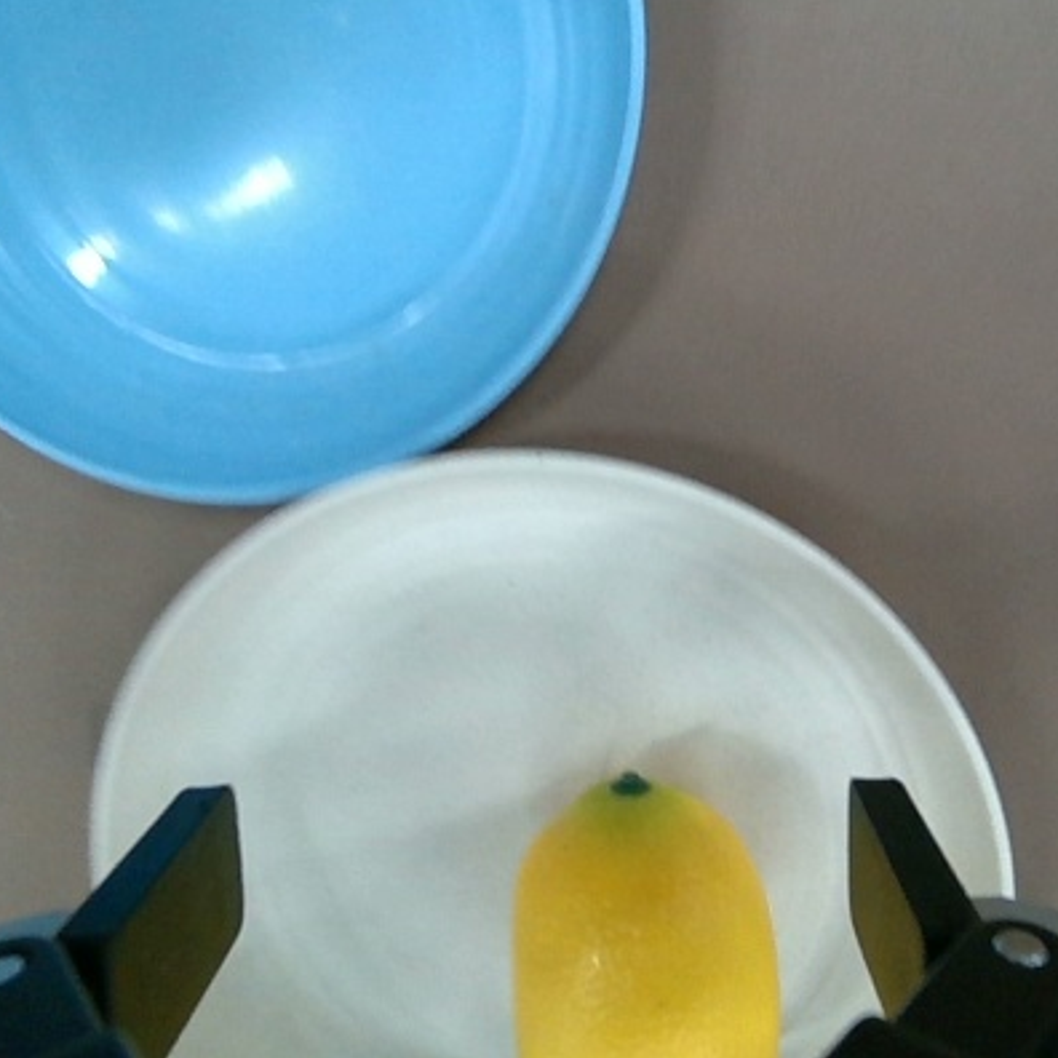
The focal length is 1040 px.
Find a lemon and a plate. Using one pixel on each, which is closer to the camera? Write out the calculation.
Lemon: pixel (645, 933), depth ≈ 20.0 cm
Plate: pixel (394, 661), depth ≈ 25.4 cm
Comparison: 20.0 < 25.4
Closer: lemon
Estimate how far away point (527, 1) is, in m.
0.225
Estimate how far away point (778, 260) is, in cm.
24.2
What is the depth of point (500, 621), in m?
0.250
